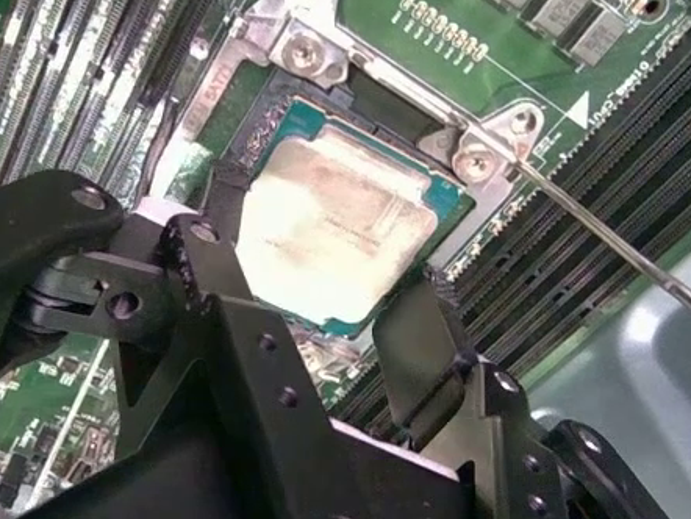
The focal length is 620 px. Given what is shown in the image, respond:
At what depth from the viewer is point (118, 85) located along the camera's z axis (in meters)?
0.131

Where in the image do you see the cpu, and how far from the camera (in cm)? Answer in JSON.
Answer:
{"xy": [340, 222], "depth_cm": 14.8}

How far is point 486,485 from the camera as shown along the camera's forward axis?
90mm

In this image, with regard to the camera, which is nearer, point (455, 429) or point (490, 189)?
point (455, 429)

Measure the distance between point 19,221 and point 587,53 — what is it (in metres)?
0.113

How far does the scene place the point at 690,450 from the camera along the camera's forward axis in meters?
0.149

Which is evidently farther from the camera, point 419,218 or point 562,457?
point 419,218

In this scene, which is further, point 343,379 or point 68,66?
point 343,379

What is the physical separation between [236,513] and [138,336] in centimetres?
5.1

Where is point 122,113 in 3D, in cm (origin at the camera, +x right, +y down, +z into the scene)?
(-5.0, -3.3, 13.5)

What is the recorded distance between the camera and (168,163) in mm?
142

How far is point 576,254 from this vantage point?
0.544 feet

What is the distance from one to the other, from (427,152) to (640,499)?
8.1cm

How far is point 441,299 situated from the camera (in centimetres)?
14.5

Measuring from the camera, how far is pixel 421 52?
13.5cm

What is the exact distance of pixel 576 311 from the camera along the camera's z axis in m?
0.176

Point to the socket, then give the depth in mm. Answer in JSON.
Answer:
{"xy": [300, 58], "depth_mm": 129}

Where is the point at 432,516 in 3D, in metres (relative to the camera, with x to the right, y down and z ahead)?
(0.011, 0.034, 0.083)

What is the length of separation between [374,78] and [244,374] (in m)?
0.081
